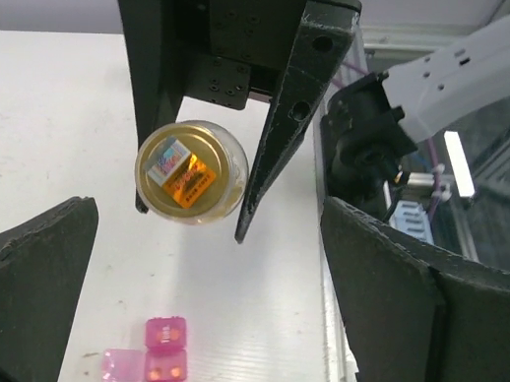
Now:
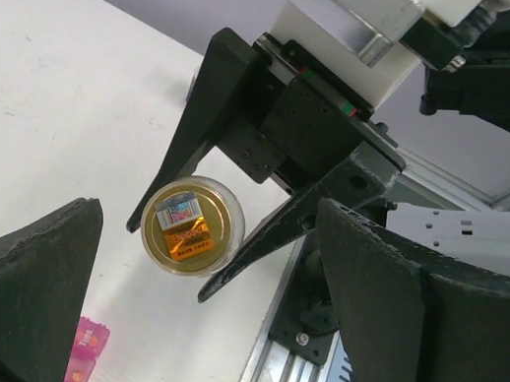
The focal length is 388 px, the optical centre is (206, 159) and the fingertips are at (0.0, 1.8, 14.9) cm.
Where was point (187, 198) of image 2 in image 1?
[168, 144]
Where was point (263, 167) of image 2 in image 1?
[237, 91]
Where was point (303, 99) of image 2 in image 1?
out of view
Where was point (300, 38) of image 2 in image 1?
out of view
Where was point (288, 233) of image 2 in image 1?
[287, 134]
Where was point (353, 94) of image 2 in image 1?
out of view
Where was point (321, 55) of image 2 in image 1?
out of view
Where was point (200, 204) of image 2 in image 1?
[184, 143]
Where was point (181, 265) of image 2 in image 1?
[195, 209]
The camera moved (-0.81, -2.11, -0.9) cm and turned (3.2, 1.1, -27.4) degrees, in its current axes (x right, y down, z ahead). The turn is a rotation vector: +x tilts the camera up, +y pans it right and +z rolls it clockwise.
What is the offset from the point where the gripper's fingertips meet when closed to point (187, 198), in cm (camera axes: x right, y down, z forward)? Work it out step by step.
In image 1: (168, 144)
Lens distortion: small
Without the rotation = (168, 144) rotated by (-3.2, -1.1, 27.4) degrees = (167, 147)
Parallax in y = 147 - 198 = -51 px
Pixels from centre = 147 - 159 = -12 px
Depth = (focal length · move down - pixels from centre · move ahead) / parallax = (388 · (-2.11) - (-12) · (-0.9)) / (-51) = (-818.68 - 10.8) / (-51) = -829.48 / (-51) = 16.3 cm
Right of the camera = (x - centre x) · depth / focal length = (187 - 206) · 16.3 / 388 = -0.8 cm
Down from the camera = (y - centre y) · depth / focal length = (198 - 159) · 16.3 / 388 = 1.6 cm
Offset = (right, down, depth) - fingertips = (-0.8, 1.6, 16.3) - (0.0, 1.8, 14.9) = (-0.8, -0.2, 1.4) cm
Between the fingers? maybe
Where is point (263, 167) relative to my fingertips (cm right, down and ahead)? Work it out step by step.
In image 1: (237, 91)
Lens distortion: small
Without the rotation = (237, 91) rotated by (-3.2, -1.1, 27.4) degrees = (252, 132)
Parallax in y = 132 - 167 = -35 px
Pixels from centre = 132 - 159 = -27 px
Depth = (focal length · move down - pixels from centre · move ahead) / parallax = (388 · (-2.11) - (-27) · (-0.9)) / (-35) = (-818.68 - 24.3) / (-35) = -842.98 / (-35) = 24.1 cm
Right of the camera = (x - centre x) · depth / focal length = (263 - 206) · 24.1 / 388 = 3.5 cm
Down from the camera = (y - centre y) · depth / focal length = (167 - 159) · 24.1 / 388 = 0.5 cm
Offset = (right, down, depth) - fingertips = (3.5, 0.5, 24.1) - (0.0, 1.8, 14.9) = (3.5, -1.3, 9.2) cm
Between the fingers? no
